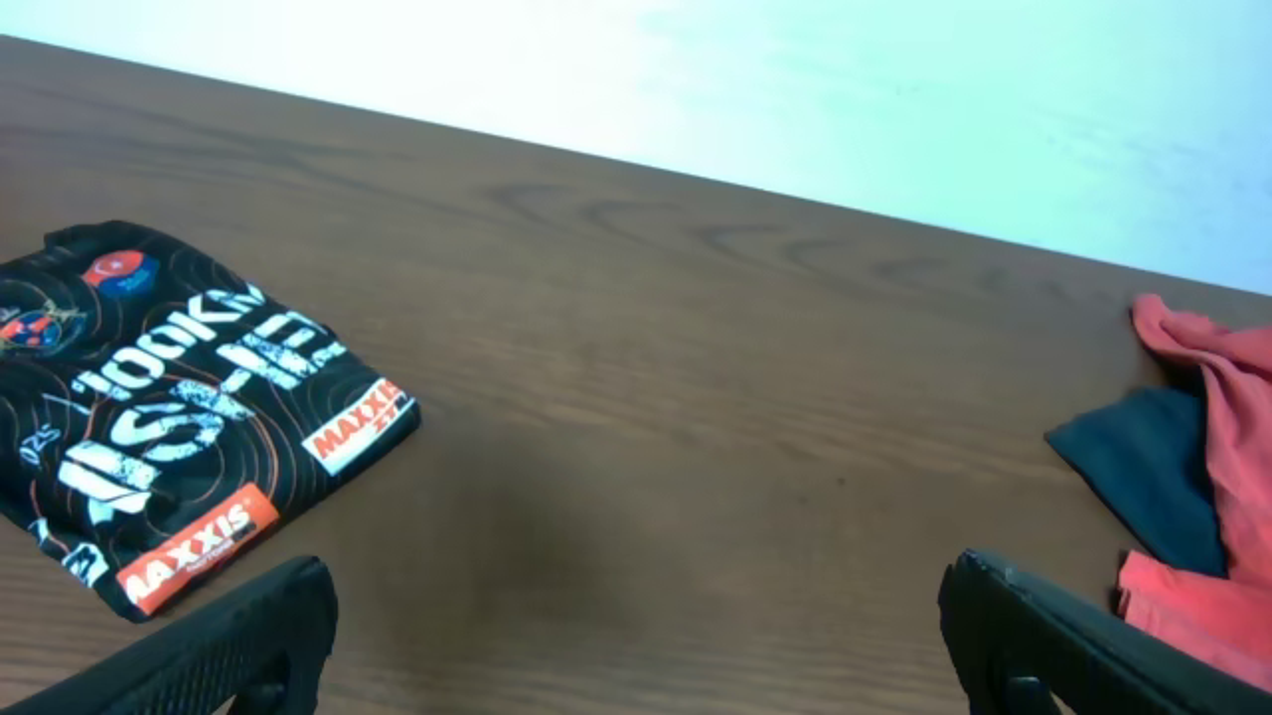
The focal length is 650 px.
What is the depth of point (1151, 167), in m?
0.695
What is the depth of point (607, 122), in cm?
64.0
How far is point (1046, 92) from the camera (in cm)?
62.7
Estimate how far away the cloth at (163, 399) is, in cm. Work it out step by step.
Real size ≈ 18.1 cm
Opposite edges: (40, 544), (258, 288)
Size in the image = √((258 − 40)² + (544 − 288)²) = 336 px
Distance = focal length × real size ÷ size in the image = 650 × 18.1 ÷ 336 = 35.0 cm
